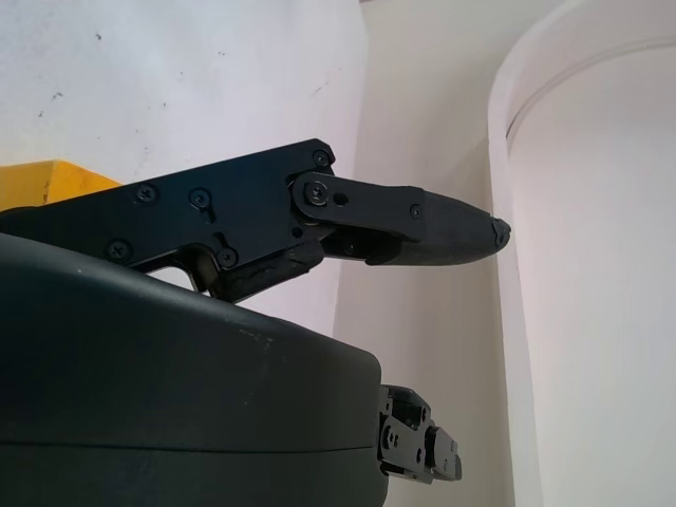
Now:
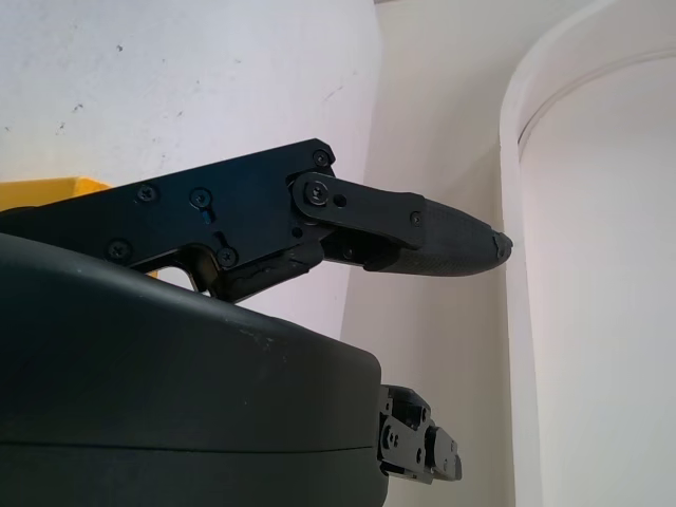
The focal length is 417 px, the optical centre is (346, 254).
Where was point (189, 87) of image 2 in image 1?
[172, 78]
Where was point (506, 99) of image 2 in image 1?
[493, 93]
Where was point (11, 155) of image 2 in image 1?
out of view
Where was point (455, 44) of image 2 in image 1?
[441, 40]
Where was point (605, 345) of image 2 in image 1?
[599, 333]
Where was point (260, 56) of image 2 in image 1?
[244, 50]
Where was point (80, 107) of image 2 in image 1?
[59, 95]
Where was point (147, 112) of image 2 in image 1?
[129, 103]
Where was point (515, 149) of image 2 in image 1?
[504, 142]
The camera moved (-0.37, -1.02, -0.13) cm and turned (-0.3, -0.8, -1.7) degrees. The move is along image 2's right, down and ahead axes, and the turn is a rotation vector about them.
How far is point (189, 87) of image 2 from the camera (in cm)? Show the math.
Same point in image 1: (172, 78)
Lens distortion: small
With the camera's turn undone = (172, 78) rotated by (0.3, 0.8, 1.7) degrees = (184, 71)
Parallax in y = 71 - 87 = -16 px
Pixels from centre = 71 - 254 = -183 px
Depth = (focal length * move down - pixels from centre * move ahead) / parallax = (417 * (-1.02) - (-183) * (-0.13)) / (-16) = (-425.34 - 23.79) / (-16) = -449.13 / (-16) = 28.1 cm
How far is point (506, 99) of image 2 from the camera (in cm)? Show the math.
Same point in image 1: (493, 93)
Lens distortion: small
With the camera's turn undone = (493, 93) rotated by (0.3, 0.8, 1.7) degrees = (505, 94)
Parallax in y = 94 - 99 = -5 px, too small to triangulate
Depth: about 82.6 cm
